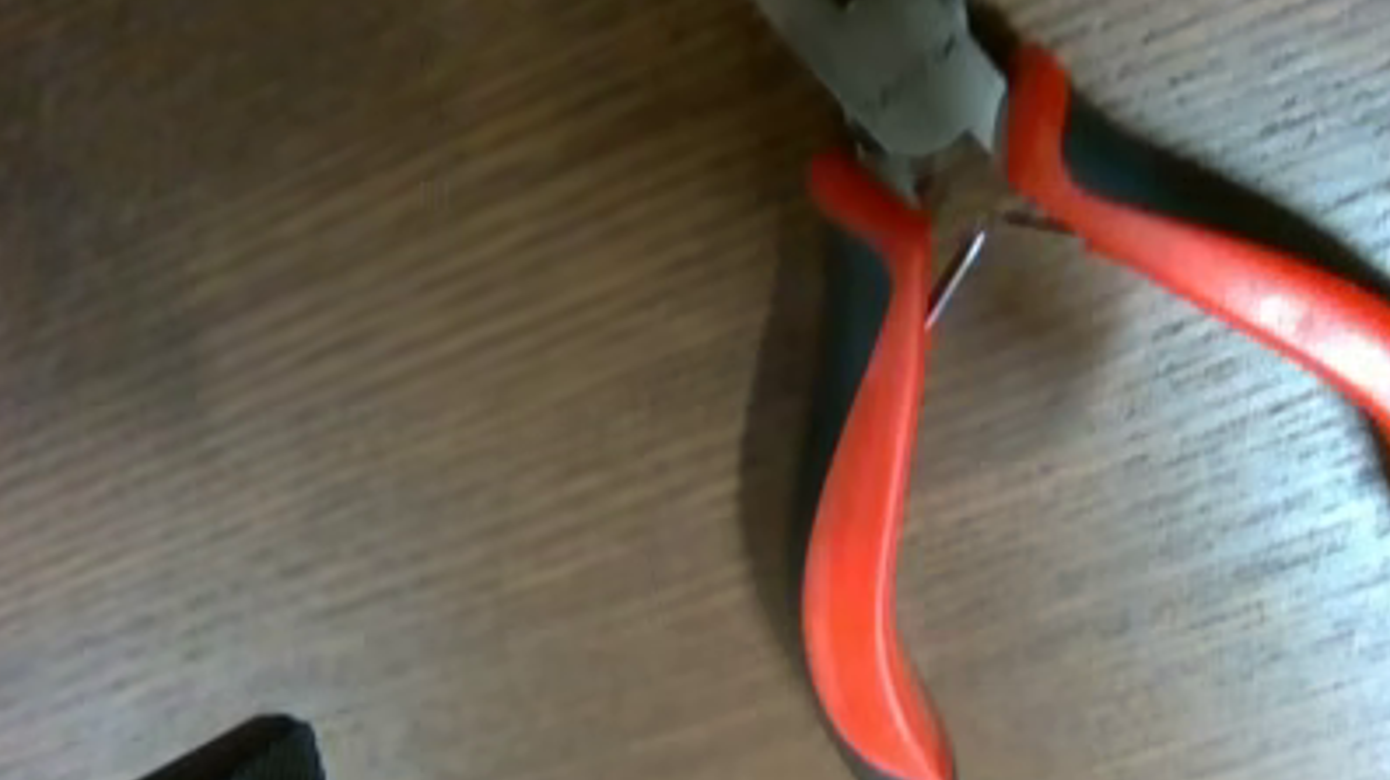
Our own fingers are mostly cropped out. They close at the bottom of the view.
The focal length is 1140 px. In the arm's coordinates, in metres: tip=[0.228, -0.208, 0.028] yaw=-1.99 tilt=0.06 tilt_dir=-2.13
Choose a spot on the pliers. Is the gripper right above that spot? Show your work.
Pliers: at (1255, 264)
Spot straight below the gripper: (842, 584)
Offset right in the image ≈ 0.039 m
Offset up in the image ≈ 0.036 m
Image right, in the arm's axes = (cos(yaw), sin(yaw)) = (cos(-1.99), sin(-1.99)) = (-0.407, -0.913)
Image up, in the arm's axes = (-sin(yaw), cos(yaw)) = (0.913, -0.407)
Move = offset right × image right + offset up × image up = 0.039 × (-0.407, -0.913) + 0.036 × (0.913, -0.407) = (0.017, -0.050) m
Target = tip + move = (0.228, -0.208) + (0.017, -0.050) = (0.245, -0.258) m
Length of the move = √(0.017² + (-0.050)²) = 0.053 m
Lined up (within 0.02 m)? 0.053 ≥ 0.02, so no
